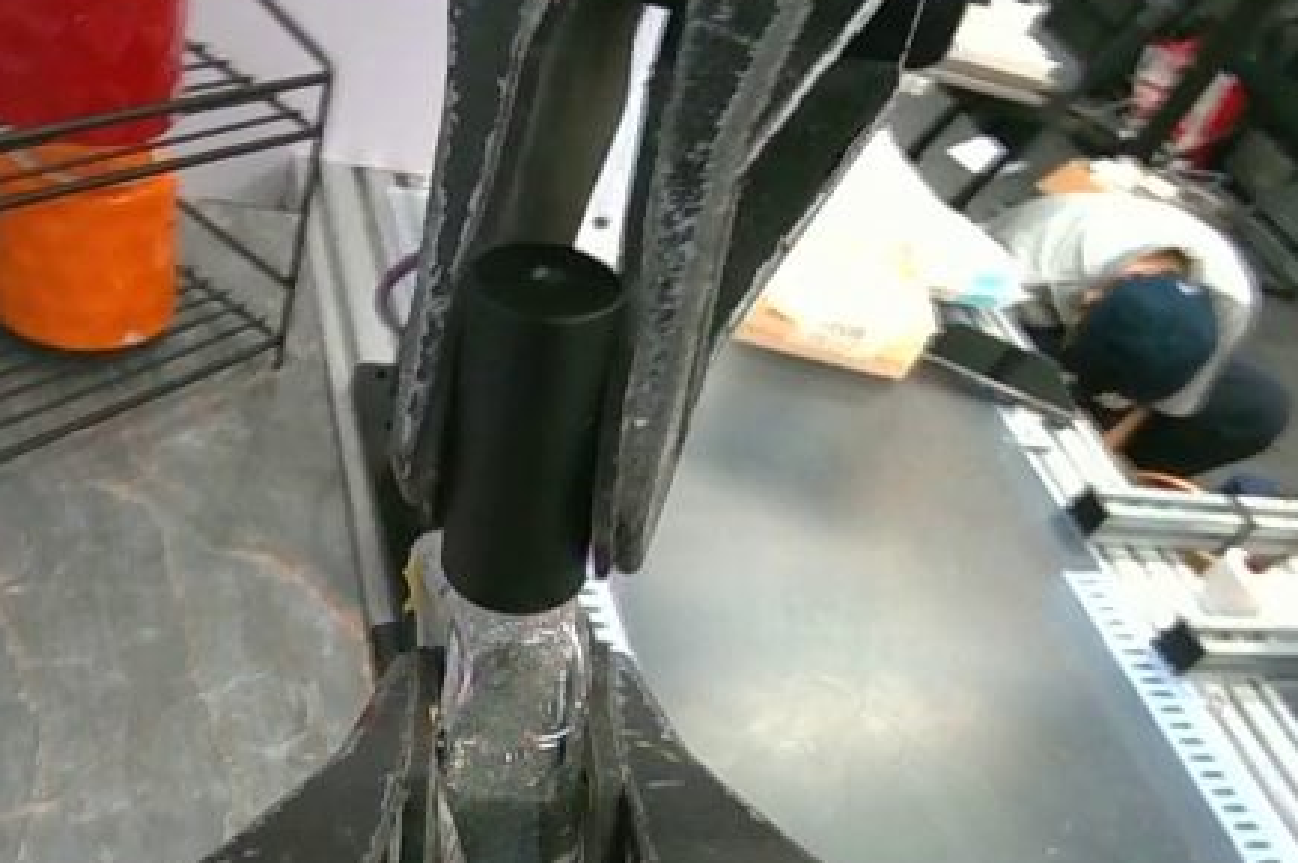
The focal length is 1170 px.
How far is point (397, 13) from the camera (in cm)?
70.3
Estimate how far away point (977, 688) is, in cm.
64.9
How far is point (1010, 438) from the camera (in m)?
0.844
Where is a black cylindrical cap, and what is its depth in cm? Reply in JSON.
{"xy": [540, 305], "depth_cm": 10.2}
